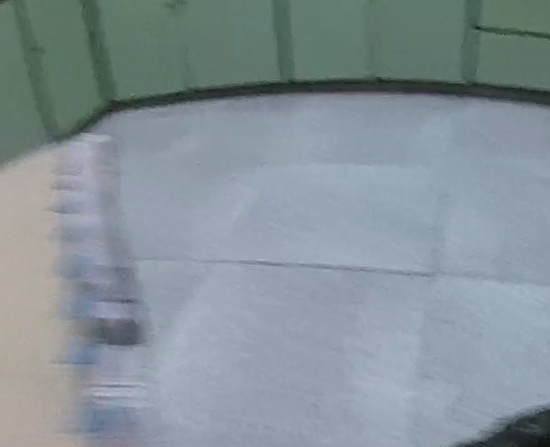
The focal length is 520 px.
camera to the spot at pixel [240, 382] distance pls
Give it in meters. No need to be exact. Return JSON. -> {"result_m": 0.84}
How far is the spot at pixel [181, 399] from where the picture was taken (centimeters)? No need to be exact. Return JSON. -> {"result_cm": 83}
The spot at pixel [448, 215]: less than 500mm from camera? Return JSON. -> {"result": false}
